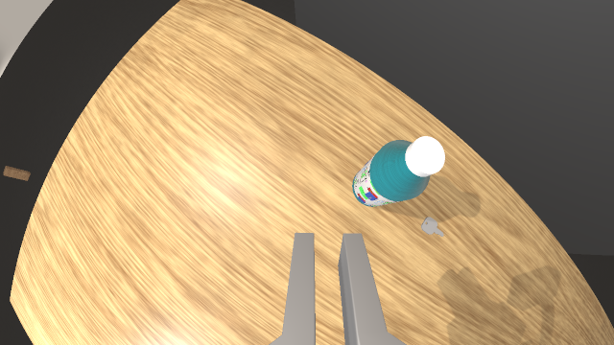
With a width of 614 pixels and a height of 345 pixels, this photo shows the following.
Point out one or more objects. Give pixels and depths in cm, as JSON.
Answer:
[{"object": "bottle", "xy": [398, 171], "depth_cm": 20.8}, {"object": "key", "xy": [431, 226], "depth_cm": 35.3}]

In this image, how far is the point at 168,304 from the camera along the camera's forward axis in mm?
340

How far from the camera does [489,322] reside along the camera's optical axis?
1.051ft

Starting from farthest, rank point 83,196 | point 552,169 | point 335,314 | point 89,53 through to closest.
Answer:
point 89,53, point 552,169, point 83,196, point 335,314

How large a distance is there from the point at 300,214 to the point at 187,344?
0.982 ft

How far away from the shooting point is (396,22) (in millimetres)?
645

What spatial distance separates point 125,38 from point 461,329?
2.292m

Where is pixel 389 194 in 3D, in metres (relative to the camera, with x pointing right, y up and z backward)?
(0.078, -0.020, -0.231)

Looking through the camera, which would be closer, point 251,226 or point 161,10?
point 251,226

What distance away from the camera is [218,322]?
0.335m

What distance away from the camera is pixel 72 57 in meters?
1.383

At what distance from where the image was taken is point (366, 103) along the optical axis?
0.393 meters

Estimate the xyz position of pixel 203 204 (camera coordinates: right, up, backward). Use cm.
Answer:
(-15.9, -4.9, -36.9)

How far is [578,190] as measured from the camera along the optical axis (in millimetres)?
524

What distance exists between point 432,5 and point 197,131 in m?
0.633

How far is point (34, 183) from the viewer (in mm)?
1190

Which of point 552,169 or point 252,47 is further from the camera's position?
point 552,169

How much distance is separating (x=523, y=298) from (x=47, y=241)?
3.358 feet
